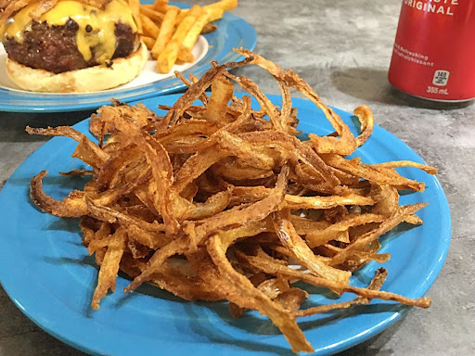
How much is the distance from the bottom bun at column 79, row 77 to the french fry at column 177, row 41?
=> about 75 millimetres
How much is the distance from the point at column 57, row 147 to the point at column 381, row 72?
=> about 262 millimetres
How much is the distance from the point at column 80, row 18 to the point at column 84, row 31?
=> about 9 millimetres
